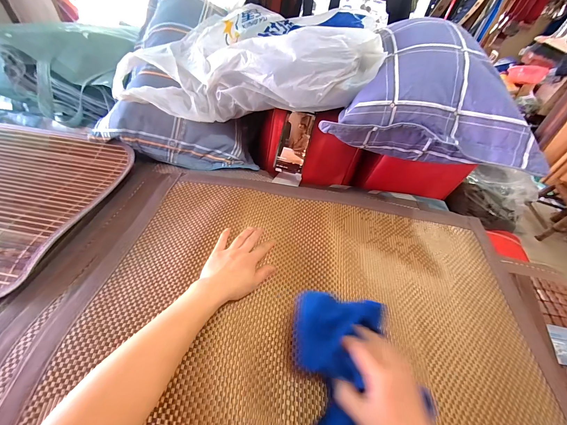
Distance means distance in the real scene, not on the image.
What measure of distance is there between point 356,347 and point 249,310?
171mm

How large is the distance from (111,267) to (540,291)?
2.783 feet

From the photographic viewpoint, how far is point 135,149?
608 millimetres

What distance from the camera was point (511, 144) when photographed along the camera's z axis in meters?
0.44

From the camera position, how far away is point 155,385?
27.8 centimetres

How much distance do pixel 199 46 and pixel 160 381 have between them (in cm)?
62.7

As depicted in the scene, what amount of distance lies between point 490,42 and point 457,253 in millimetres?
931

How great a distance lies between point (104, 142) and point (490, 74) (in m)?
0.82

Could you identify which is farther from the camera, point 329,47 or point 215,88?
point 215,88

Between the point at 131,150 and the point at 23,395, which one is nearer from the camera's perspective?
the point at 23,395

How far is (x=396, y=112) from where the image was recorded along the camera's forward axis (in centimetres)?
47.3

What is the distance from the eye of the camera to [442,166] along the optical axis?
2.265 ft

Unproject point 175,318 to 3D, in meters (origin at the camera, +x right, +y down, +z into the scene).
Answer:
(-0.132, 0.130, 0.305)

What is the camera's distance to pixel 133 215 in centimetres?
51.8

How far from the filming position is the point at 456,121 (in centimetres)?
47.4

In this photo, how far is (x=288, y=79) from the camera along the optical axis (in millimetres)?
480

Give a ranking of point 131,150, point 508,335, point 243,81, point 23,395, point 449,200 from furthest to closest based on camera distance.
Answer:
point 449,200
point 131,150
point 243,81
point 508,335
point 23,395

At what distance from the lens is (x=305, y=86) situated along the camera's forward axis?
487 mm

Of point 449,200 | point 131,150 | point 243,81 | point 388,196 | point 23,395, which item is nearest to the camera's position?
point 23,395

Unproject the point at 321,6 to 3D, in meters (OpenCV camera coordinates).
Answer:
(0.135, -0.740, 0.892)

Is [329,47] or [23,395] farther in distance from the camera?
[329,47]

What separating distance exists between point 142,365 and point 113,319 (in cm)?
12.9

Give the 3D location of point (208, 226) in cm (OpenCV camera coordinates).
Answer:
(-14.8, 2.7, 49.3)
